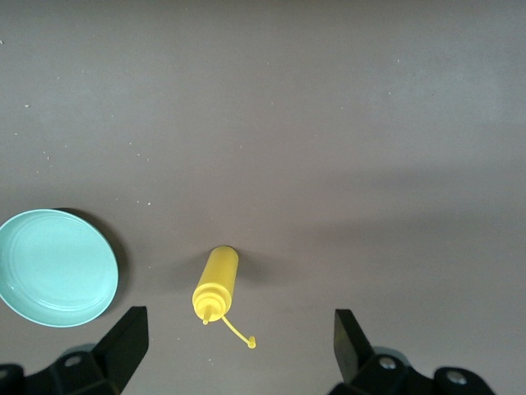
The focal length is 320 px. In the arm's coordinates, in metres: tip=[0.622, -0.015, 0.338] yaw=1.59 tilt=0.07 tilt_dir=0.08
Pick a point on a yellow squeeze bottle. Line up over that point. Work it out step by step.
Yellow squeeze bottle: pixel (216, 284)
Spot straight below the gripper: (254, 196)
Offset right in the picture ~ -0.046 m
Offset up in the picture ~ -0.083 m
Picture right, in the arm's axes = (cos(yaw), sin(yaw)) = (cos(1.59), sin(1.59)) = (-0.019, 1.000)
Picture up, in the arm's axes = (-sin(yaw), cos(yaw)) = (-1.000, -0.019)
Move = offset right * picture right + offset up * picture up = -0.046 * (-0.019, 1.000) + (-0.083) * (-1.000, -0.019) = (0.084, -0.044) m
Target = tip + move = (0.622, -0.015) + (0.084, -0.044) = (0.706, -0.059) m
Length of the move = sqrt(0.084**2 + (-0.044)**2) = 0.095 m
Lined up already (within 0.02 m)? 0.095 >= 0.02, so no
